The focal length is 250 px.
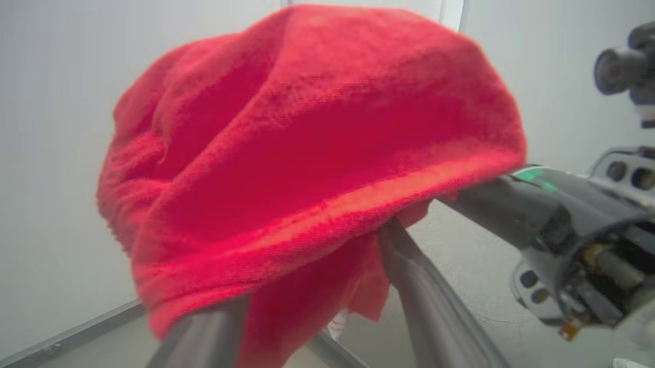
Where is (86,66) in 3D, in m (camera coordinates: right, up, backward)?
(-0.432, 0.201, -0.432)

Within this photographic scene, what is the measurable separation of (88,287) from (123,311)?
0.119 meters

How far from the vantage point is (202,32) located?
1.836 ft

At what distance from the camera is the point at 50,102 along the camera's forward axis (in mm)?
410

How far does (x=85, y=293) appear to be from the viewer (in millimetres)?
534

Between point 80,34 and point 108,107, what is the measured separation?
0.130 metres

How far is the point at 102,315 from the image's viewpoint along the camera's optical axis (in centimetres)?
57.3

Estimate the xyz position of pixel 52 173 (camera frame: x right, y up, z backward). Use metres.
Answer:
(-0.504, 0.009, -0.439)

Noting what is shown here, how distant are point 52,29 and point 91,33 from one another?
0.179 feet

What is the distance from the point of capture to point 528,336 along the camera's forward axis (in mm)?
316

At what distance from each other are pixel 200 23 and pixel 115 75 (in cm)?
21.1

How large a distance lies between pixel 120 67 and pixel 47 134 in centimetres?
17.4

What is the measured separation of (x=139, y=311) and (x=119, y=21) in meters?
0.705

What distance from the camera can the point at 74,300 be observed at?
522mm

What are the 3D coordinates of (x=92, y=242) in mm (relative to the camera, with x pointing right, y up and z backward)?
(-501, -138, -519)

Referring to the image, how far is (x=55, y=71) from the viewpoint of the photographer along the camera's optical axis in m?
0.403

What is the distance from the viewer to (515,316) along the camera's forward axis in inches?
12.98

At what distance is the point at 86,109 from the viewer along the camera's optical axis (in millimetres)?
450
